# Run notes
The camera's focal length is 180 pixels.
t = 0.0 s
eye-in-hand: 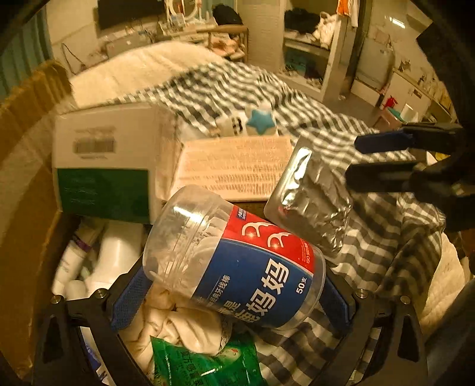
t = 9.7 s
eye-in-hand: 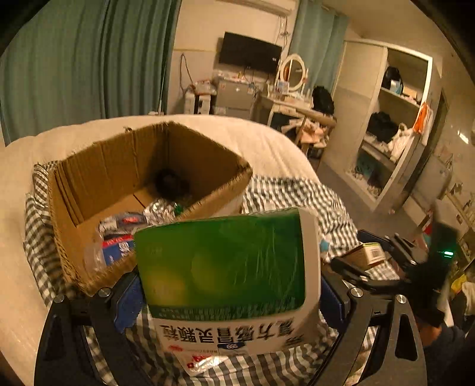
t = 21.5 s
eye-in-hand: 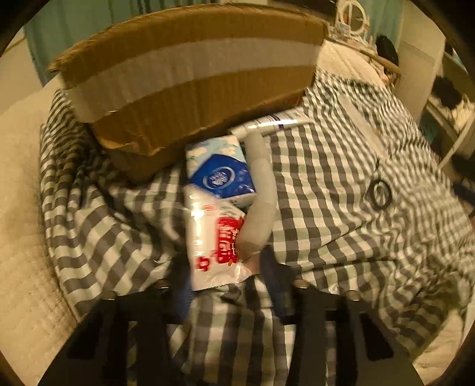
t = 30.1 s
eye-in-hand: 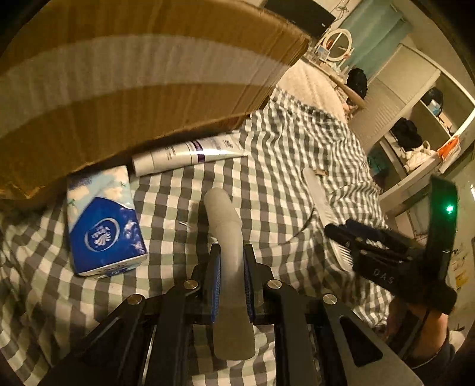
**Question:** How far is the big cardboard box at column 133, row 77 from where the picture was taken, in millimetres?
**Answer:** around 64 mm

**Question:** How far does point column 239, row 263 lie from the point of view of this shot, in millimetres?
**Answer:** around 104 mm

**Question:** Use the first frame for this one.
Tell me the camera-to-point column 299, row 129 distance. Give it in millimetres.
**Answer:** around 225 mm

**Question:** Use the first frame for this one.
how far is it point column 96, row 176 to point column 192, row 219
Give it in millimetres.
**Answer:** around 80 mm

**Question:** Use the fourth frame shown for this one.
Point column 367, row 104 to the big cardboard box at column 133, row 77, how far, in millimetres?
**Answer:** around 2785 mm

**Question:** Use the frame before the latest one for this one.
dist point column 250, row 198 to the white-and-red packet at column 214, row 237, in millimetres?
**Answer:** around 47 mm

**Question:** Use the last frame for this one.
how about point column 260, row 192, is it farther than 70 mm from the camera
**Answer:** yes

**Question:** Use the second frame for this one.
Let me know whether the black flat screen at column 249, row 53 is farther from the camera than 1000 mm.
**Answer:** yes

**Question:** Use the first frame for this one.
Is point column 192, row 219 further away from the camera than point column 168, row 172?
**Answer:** no

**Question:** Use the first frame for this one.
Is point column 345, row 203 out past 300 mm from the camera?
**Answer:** no

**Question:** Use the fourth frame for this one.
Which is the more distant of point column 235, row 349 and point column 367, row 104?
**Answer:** point column 367, row 104

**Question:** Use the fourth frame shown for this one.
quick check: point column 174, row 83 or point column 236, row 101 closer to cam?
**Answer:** point column 174, row 83

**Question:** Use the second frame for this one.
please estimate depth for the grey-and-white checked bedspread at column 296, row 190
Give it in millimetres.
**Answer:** around 475 mm

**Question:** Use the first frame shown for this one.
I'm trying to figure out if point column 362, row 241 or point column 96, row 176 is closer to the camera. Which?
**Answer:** point column 96, row 176

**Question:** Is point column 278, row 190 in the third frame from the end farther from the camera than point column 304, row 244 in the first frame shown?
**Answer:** yes

